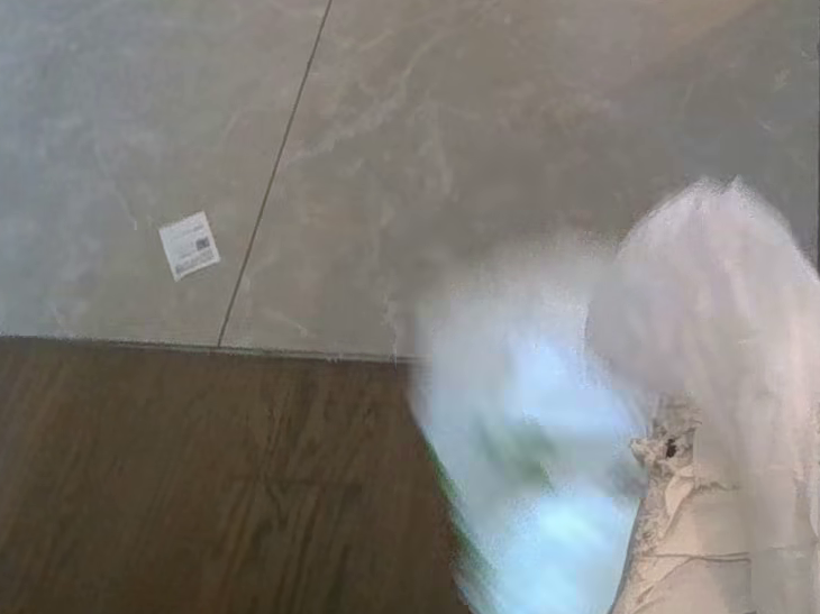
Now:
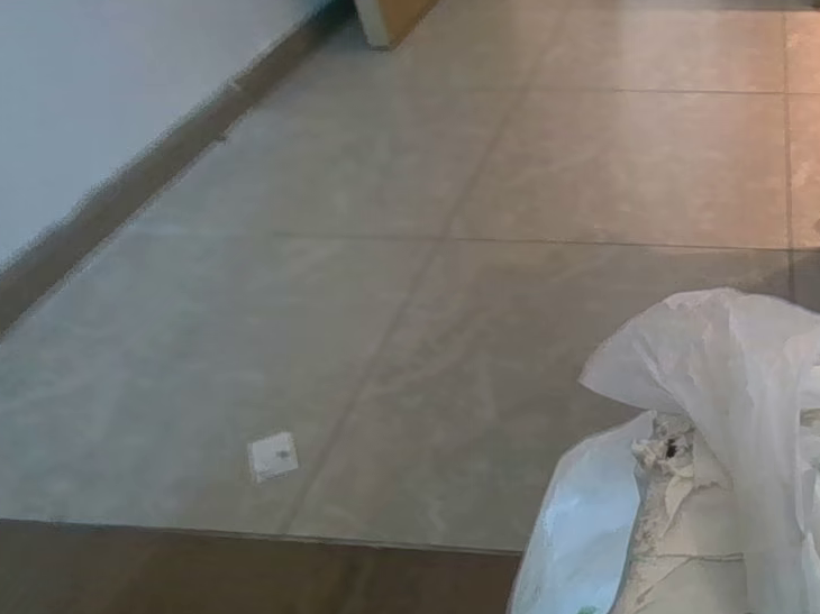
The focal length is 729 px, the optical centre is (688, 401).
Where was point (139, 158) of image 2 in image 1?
out of view
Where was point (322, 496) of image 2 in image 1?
[258, 297]
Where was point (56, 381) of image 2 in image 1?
out of view
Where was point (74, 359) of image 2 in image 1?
out of view
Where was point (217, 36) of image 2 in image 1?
out of view
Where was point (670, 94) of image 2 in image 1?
out of view
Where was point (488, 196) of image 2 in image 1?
out of view
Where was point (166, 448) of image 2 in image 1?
[60, 236]
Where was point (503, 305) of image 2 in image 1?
[450, 28]
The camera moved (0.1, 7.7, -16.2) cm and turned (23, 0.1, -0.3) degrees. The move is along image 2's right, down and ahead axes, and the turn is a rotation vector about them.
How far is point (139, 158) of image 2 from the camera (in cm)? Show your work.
Match in image 1: out of view, so can't triangulate
Depth ≈ 138.4 cm
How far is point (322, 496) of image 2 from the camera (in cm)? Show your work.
Match in image 1: (258, 297)
Lens distortion: small
Corrected for the turn = (258, 297) rotated by (-23, -0.1, 0.3) degrees = (246, 592)
Disparity in y = 592 - 496 = 96 px
Pixels from centre = 592 - 401 = 191 px
Depth = (focal length × move down - pixels from centre × move ahead) / disparity = (729 × 7.7 - 191 × (-16.2)) / 96 = (5613.3 - (-3094.2)) / 96 = 8707.5 / 96 = 90.7 cm
